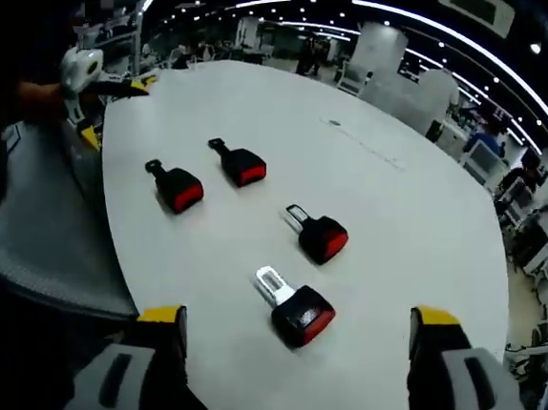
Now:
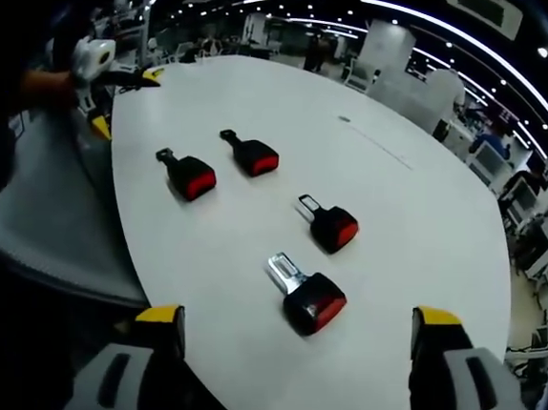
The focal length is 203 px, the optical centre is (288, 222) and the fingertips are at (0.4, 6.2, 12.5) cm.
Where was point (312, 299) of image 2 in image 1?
[300, 312]
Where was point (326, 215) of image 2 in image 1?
[315, 226]
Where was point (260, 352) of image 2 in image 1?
[249, 362]
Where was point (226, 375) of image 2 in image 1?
[215, 381]
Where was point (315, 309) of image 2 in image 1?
[303, 321]
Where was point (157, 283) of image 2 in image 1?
[149, 294]
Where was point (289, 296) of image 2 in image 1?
[277, 308]
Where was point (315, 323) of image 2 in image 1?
[304, 336]
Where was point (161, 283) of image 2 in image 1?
[151, 295]
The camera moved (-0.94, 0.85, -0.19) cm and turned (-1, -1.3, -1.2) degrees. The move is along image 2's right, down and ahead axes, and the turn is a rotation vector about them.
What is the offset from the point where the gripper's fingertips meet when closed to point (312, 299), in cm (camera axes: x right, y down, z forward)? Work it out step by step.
Same point in image 1: (300, 312)
Lens distortion: too large to triangulate
Estimated depth ≈ 17.4 cm
Right of the camera ≈ 2.2 cm
Down from the camera ≈ 7.1 cm
Offset = (right, down, depth) − fingertips = (2.2, 7.1, 17.4) − (0.4, 6.2, 12.5) = (1.8, 0.9, 4.9) cm
Between the fingers? no
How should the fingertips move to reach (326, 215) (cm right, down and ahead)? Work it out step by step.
Same point in image 1: (315, 226)
Lens distortion: small
Without the rotation = (315, 226) rotated by (1, 1.3, 1.2) degrees = (320, 223)
Parallax in y = 223 − 215 = 8 px, too small to triangulate
Estimated depth ≈ 24.4 cm
Right of the camera = (x − centre x) × depth ÷ focal length = (326 − 288) × 24.4 ÷ 203 = 4.6 cm
Down from the camera = (y − centre y) × depth ÷ focal length = (215 − 222) × 24.4 ÷ 203 = -0.8 cm
Offset = (right, down, depth) − fingertips = (4.6, -0.8, 24.4) − (0.4, 6.2, 12.5) = (4.2, -7.0, 11.9) cm
Between the fingers? no
